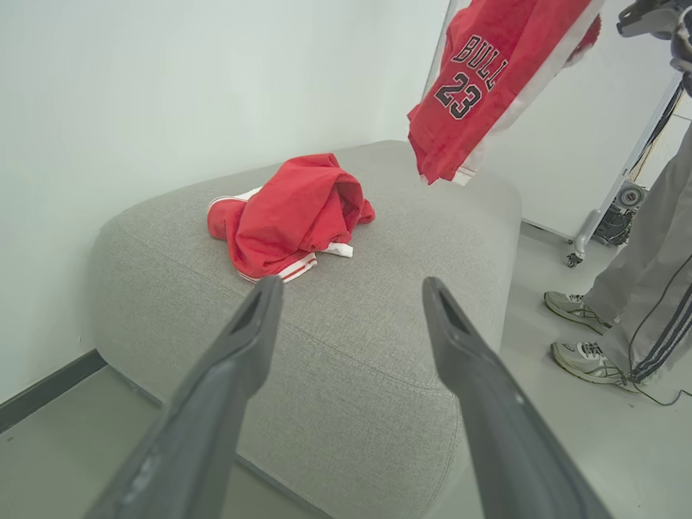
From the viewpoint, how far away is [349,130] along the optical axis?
1071 mm

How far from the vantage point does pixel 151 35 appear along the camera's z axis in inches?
18.67

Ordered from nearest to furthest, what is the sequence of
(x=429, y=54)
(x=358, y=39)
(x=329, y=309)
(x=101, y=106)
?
(x=329, y=309) < (x=101, y=106) < (x=358, y=39) < (x=429, y=54)

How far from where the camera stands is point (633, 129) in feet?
4.67

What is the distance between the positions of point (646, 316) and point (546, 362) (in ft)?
0.88

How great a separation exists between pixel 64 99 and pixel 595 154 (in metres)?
1.84

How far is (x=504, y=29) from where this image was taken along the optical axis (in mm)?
285

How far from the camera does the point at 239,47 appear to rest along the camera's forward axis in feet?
1.99

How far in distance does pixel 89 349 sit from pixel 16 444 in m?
0.16

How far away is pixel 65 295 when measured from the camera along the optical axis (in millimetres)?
505

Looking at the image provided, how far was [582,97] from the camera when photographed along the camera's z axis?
141.7 cm

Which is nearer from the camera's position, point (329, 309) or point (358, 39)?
point (329, 309)

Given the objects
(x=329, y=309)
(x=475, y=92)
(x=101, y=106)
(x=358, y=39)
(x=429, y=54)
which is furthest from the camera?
(x=429, y=54)

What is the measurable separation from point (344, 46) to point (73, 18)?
61.6 cm

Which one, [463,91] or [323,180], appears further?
[323,180]

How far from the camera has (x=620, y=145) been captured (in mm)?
1476

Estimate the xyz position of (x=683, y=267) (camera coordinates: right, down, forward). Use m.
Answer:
(0.798, 0.017, 0.781)

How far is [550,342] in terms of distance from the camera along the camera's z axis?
1.04 meters

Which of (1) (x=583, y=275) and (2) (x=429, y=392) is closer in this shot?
(2) (x=429, y=392)

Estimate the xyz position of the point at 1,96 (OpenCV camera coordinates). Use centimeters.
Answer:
(-36.7, -17.5, 35.7)

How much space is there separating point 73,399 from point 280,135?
0.64 metres

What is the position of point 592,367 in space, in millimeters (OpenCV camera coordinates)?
(668, 294, 904)

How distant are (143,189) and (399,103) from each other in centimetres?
105.1
